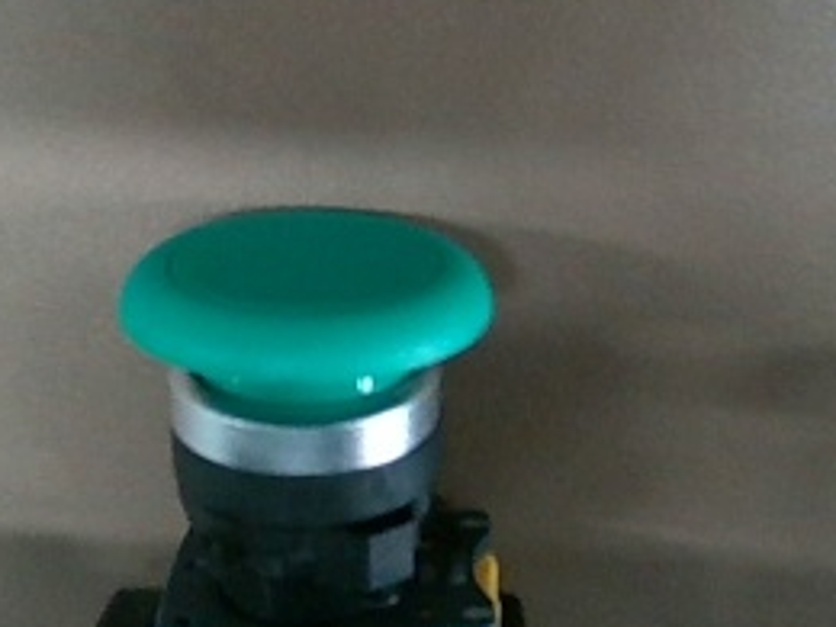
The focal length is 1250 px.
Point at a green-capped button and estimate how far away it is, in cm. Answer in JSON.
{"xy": [300, 310], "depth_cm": 12.2}
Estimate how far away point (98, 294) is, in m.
0.152
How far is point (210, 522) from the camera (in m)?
0.128
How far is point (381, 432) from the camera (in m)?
0.123
